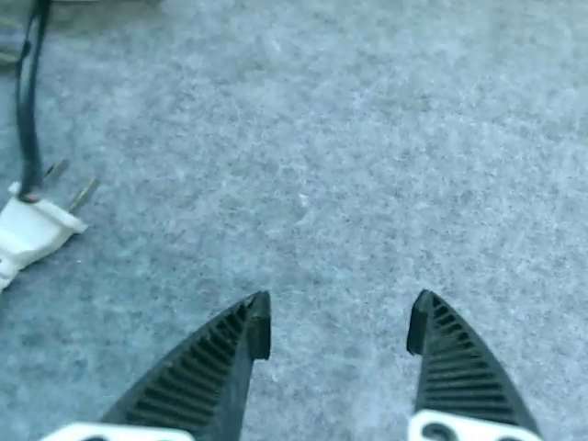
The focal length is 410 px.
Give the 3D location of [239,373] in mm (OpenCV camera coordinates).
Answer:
(-15, 36, 99)

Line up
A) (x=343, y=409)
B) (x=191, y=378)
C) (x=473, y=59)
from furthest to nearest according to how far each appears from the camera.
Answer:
(x=473, y=59) > (x=343, y=409) > (x=191, y=378)

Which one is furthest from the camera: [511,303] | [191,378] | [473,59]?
[473,59]

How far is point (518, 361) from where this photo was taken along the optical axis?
0.159 m

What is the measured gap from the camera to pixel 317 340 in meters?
0.148

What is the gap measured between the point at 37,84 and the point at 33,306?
81mm

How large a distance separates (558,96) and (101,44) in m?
0.202

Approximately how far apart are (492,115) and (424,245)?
0.234 ft

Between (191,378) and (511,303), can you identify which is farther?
(511,303)

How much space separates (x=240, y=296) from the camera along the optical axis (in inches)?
5.81

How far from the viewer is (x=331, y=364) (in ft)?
0.483

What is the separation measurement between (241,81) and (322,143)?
0.136 ft

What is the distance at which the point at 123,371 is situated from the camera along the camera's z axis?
5.33 inches

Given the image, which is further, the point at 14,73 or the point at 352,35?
the point at 352,35

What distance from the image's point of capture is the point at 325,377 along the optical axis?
14.6 cm

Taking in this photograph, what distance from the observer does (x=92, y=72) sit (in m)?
0.159

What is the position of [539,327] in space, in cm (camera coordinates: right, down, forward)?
(9.3, 4.2, 16.4)

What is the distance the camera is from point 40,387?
0.427ft

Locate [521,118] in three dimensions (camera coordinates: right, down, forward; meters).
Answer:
(0.099, -0.047, 0.189)

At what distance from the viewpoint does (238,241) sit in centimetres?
15.2

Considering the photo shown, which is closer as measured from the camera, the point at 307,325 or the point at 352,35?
the point at 307,325

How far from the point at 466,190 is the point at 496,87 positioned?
0.055 m

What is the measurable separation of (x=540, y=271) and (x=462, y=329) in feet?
0.301
